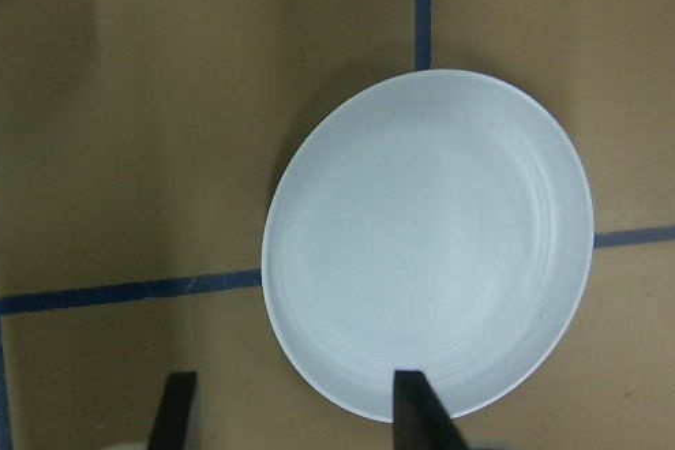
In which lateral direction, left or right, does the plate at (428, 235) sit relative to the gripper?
right

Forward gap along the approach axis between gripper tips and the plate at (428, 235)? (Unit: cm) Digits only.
21.1

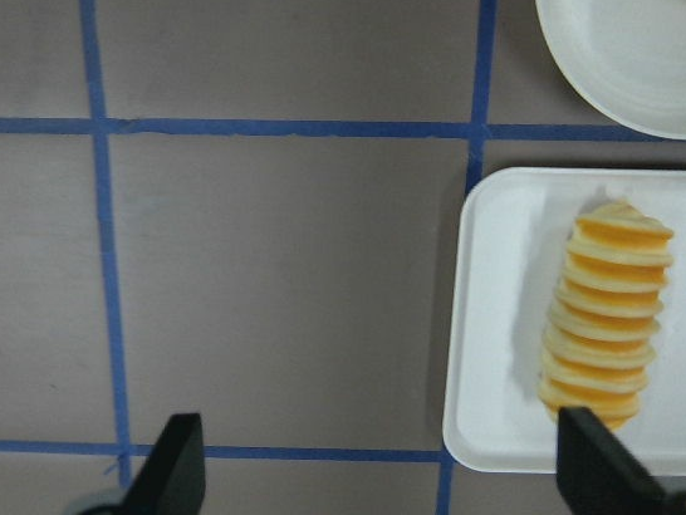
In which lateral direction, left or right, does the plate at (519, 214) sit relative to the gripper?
right

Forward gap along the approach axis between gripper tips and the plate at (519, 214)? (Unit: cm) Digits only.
22.0

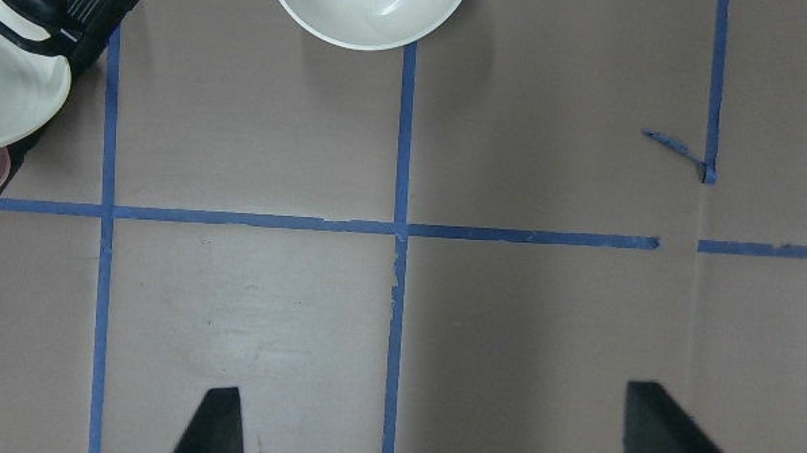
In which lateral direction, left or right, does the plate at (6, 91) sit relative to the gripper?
left

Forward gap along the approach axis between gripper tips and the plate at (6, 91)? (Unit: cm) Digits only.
30.9

